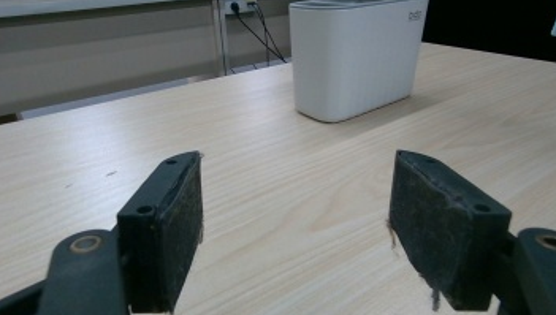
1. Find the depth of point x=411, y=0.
33.5 cm.
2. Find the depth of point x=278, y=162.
29.0 cm.
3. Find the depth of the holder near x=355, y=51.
31.9 cm.
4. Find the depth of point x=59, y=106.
137.0 cm.
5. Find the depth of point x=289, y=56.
182.0 cm.
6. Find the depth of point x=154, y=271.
7.0 cm.
